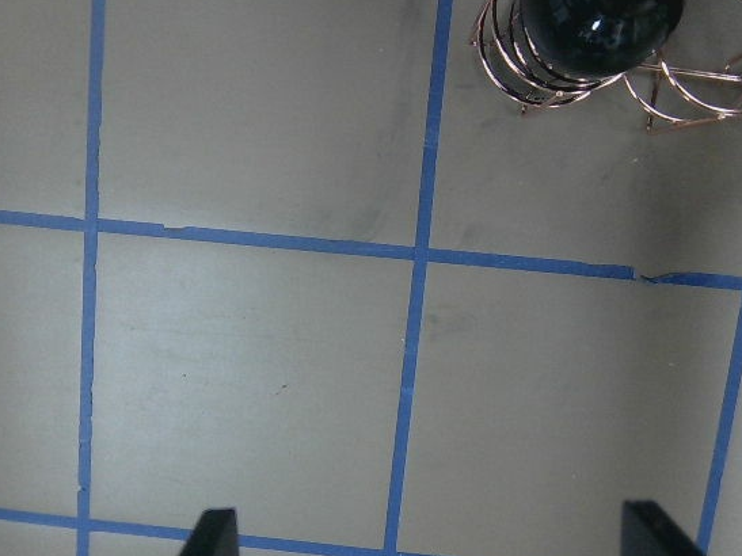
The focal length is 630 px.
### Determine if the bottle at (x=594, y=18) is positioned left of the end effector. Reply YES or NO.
NO

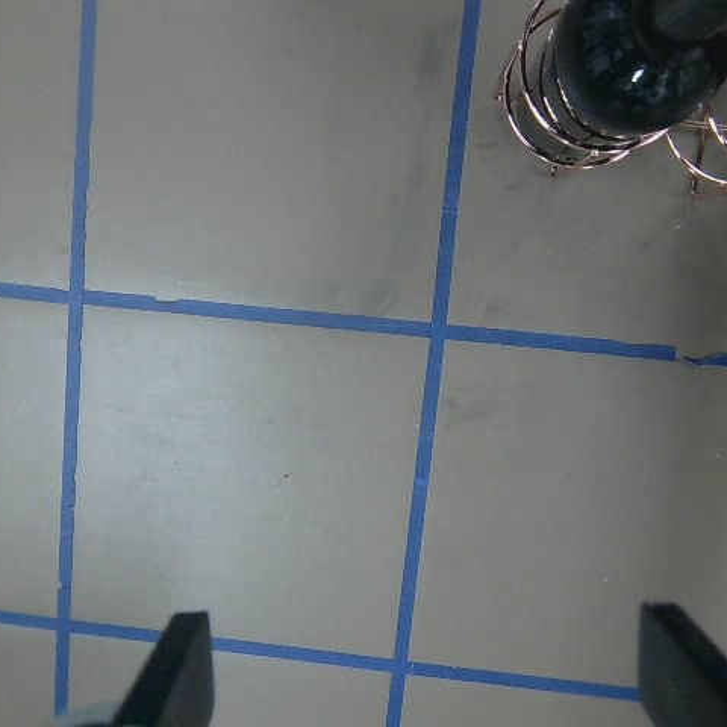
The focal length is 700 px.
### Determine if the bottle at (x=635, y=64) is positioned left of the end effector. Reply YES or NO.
NO

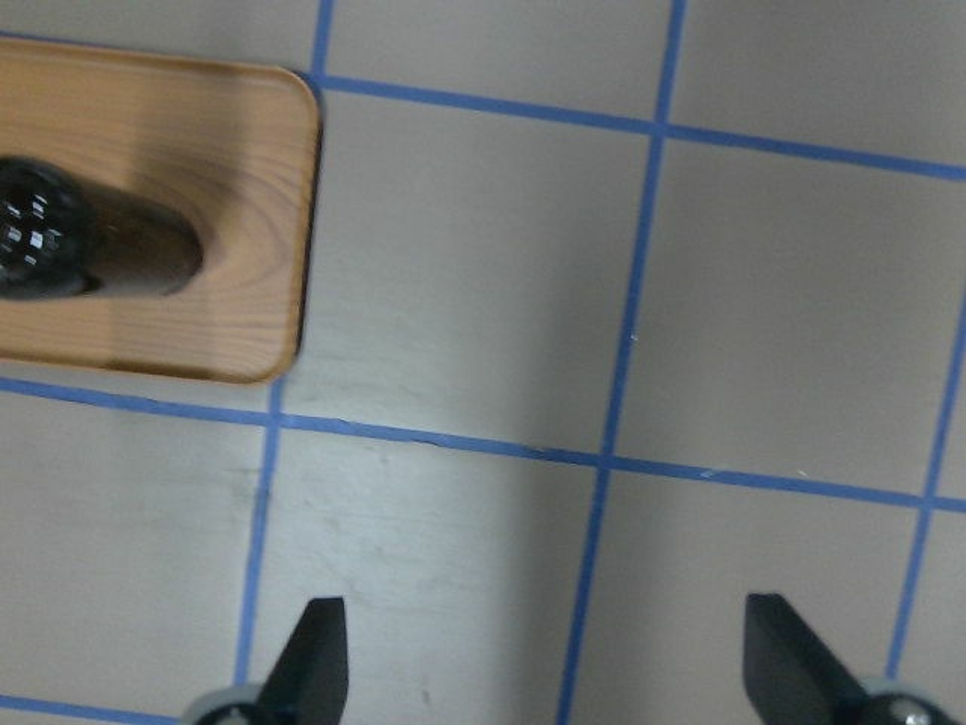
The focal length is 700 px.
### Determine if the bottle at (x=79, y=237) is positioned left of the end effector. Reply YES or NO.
YES

